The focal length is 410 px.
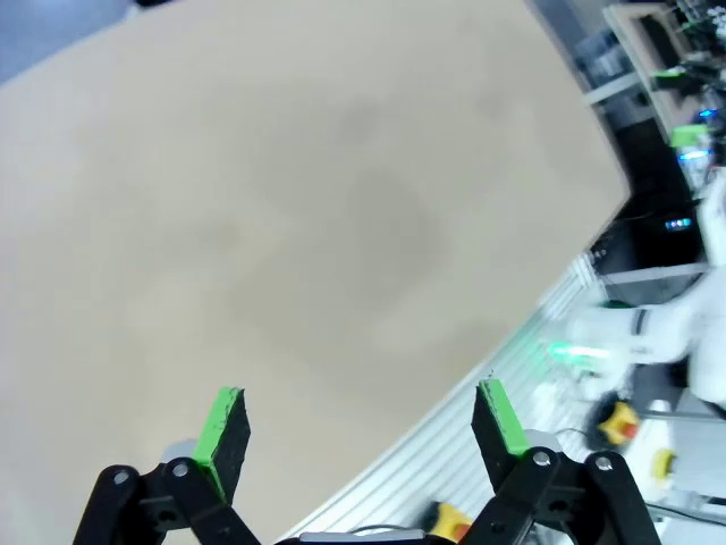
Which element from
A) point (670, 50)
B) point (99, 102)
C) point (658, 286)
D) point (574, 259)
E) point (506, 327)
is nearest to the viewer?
point (99, 102)

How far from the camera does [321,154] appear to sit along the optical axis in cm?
44.6

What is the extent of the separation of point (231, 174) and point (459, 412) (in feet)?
1.73

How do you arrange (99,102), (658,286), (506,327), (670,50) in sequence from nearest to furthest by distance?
(99,102) < (506,327) < (670,50) < (658,286)

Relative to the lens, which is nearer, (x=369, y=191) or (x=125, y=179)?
(x=125, y=179)

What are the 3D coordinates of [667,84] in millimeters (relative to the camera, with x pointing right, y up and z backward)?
(338, 215, -328)

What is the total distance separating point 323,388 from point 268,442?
8.2cm

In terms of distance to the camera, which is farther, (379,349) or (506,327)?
(506,327)

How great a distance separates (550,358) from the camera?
0.78m

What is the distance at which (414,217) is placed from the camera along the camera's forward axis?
0.49 meters

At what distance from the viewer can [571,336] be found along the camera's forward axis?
0.78 meters

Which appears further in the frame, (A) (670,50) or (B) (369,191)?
(A) (670,50)

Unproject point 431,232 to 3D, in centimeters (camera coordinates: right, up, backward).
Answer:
(8.5, 5.7, -50.0)

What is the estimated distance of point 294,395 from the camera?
40.8 cm

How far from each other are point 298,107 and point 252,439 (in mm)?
364

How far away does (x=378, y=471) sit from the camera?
59.5 cm

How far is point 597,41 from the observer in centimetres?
171.8

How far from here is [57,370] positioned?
1.004 ft

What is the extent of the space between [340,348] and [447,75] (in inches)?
16.18

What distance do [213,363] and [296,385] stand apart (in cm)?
8.8

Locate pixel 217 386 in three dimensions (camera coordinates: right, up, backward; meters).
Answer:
(-0.141, -0.105, -0.375)

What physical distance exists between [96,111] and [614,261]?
225.5 cm

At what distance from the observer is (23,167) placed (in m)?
0.30
